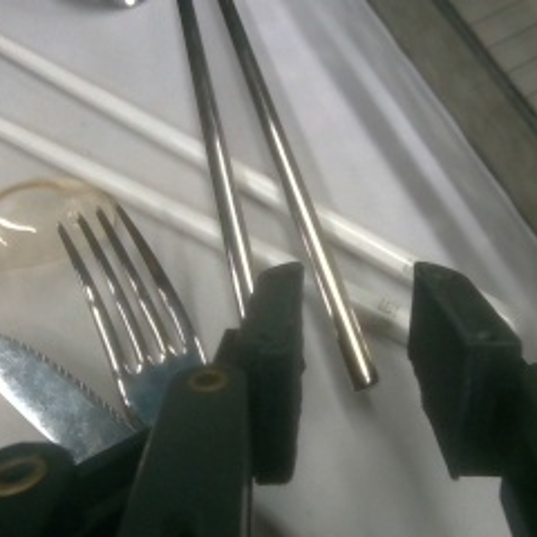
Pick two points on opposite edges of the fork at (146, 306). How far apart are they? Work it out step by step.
Physical size ≈ 2.4 cm
Opposite edges: (96, 326), (178, 295)
Size in the image = √((178 - 96)² + (326 - 295)²) = 88 px
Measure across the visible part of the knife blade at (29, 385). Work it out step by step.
Physical size ≈ 1.3 cm
Opposite edges: (14, 404), (50, 361)
Size in the image = √((50 - 14)² + (404 - 361)²) = 56 px
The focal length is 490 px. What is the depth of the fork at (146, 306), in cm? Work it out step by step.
Distance = focal length · physical size / size in the image = 490 · 2.4 / 88 = 13.4 cm
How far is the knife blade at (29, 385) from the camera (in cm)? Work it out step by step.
Distance = focal length · physical size / size in the image = 490 · 1.3 / 56 = 11.4 cm
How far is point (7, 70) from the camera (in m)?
0.16
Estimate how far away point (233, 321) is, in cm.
13.4
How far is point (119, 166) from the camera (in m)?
0.15
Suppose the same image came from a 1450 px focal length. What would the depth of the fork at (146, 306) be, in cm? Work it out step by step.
Distance = focal length · physical size / size in the image = 1450 · 2.4 / 88 = 39.5 cm
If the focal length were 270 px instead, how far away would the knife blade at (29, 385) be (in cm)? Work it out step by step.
Distance = focal length · physical size / size in the image = 270 · 1.3 / 56 = 6.3 cm
